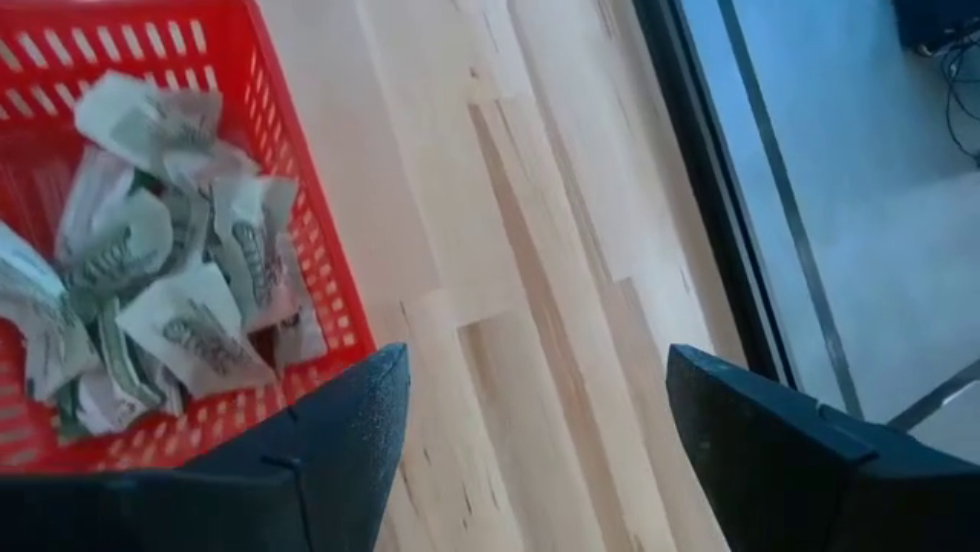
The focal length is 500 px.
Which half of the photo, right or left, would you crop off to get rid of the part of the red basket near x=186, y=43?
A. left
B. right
A
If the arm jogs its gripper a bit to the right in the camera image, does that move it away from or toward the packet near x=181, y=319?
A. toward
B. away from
B
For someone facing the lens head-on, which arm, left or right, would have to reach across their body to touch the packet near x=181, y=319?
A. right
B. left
B
